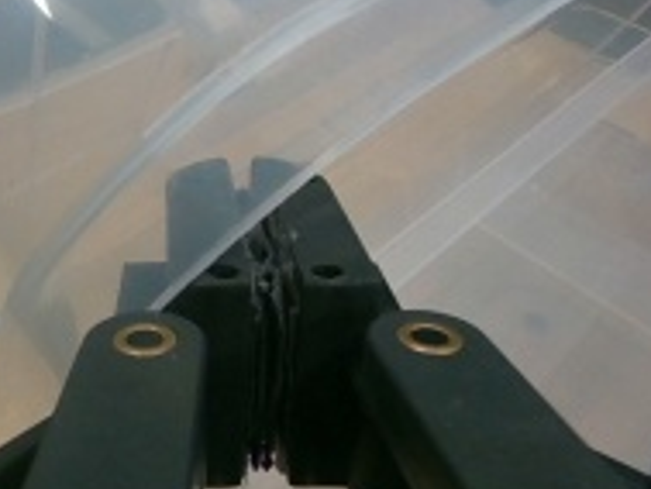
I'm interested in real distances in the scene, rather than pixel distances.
Question: How far off is the point at [446, 335] from the point at [404, 335]?
Answer: 4 mm

Question: Distance of the point at [404, 335] from the lens?
1) 39 mm 2) 81 mm
Answer: 2

Question: So how far away from us is the point at [645, 325] in this picture?
1) 96 mm 2) 404 mm 3) 196 mm
Answer: 2

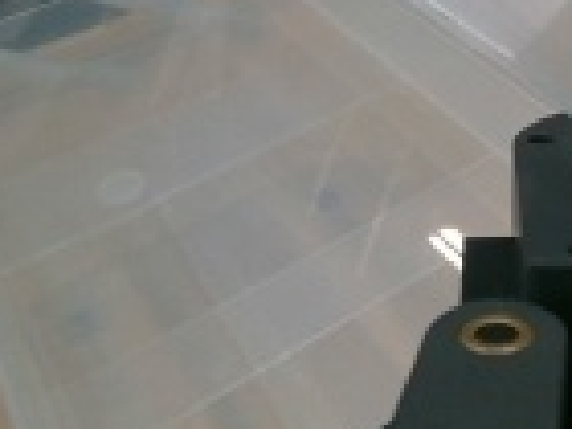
Question: How far off is the point at [569, 46] from the point at [492, 288]?
1) 7 mm 2) 14 mm 3) 28 mm 4) 56 mm
Answer: 3

Question: Distance of the point at [525, 316] from the lens?
1) 71 mm 2) 34 mm
Answer: 1

Question: So how far away from us is the point at [459, 422] in this picture?
1) 17 mm 2) 32 mm 3) 61 mm
Answer: 3

